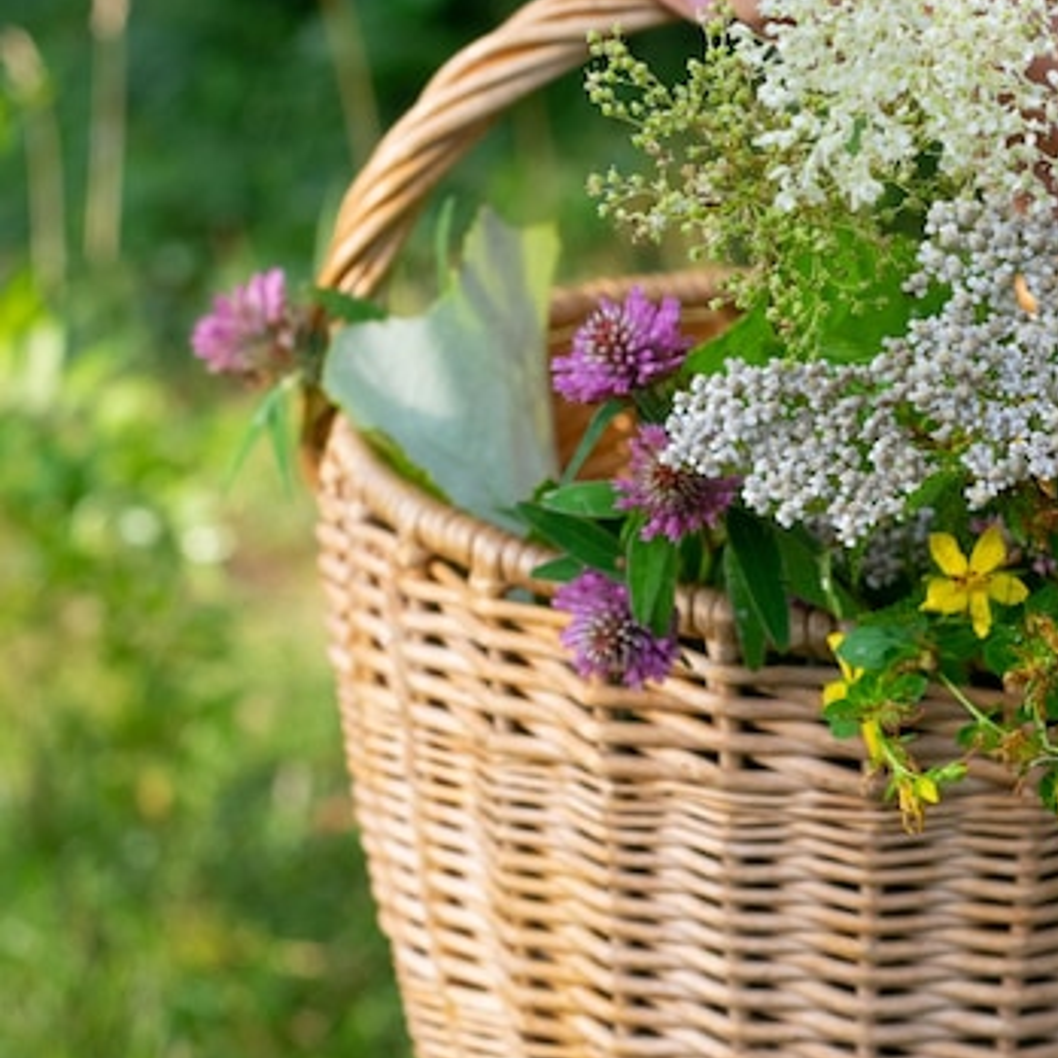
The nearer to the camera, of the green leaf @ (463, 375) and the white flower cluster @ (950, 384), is the white flower cluster.
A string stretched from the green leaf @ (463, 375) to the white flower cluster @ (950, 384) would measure 21 centimeters.
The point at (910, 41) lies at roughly 75 centimeters from the camera.
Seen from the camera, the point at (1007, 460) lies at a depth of 76 centimeters.
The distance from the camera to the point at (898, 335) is 78 centimeters.
